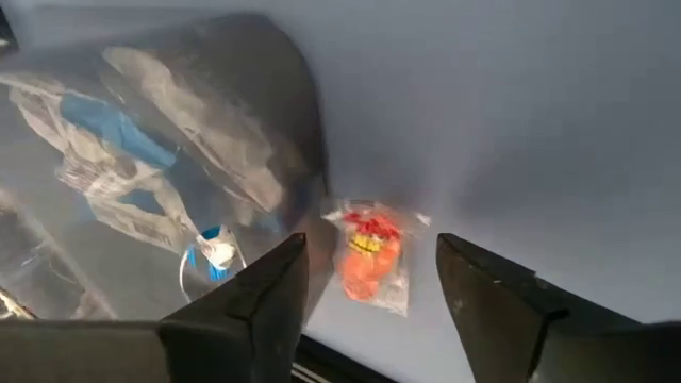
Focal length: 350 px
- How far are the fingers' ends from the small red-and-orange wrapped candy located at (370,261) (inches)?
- Around 0.6 in, I'd say.
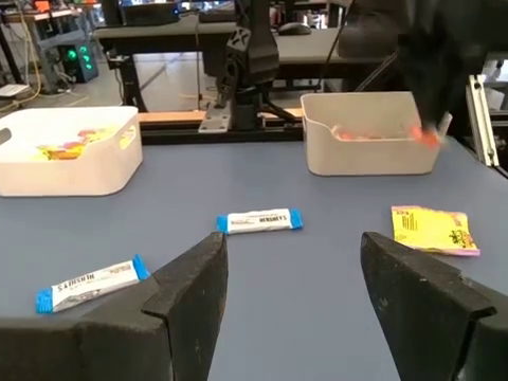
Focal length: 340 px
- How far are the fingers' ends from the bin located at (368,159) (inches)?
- Around 15.1 in, I'd say.
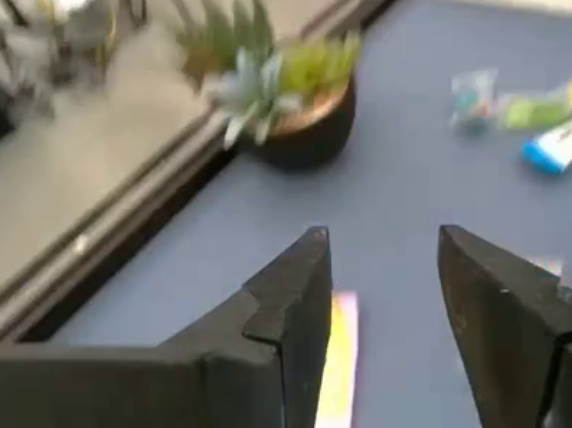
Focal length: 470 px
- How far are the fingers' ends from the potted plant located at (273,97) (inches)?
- Around 7.5 in, I'd say.
